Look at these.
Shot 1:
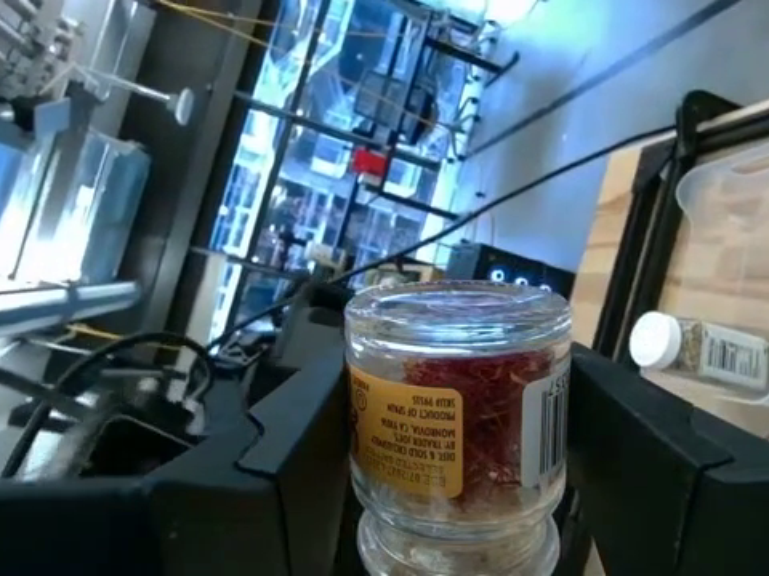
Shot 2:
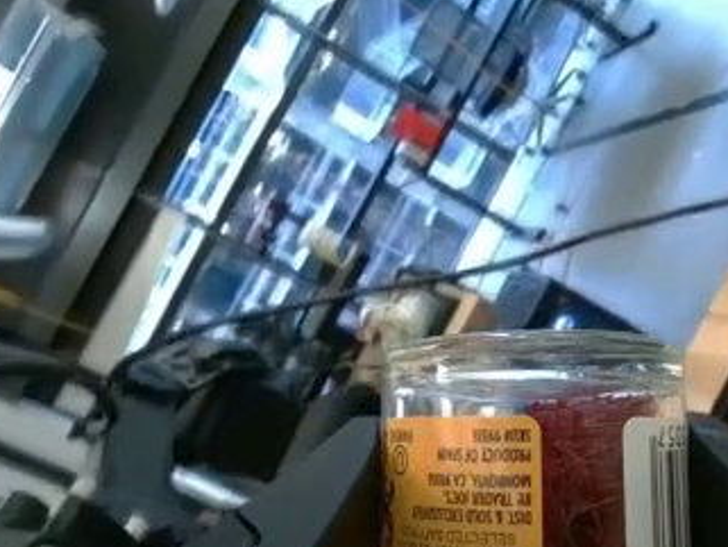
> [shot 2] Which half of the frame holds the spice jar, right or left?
right
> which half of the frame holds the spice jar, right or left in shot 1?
right
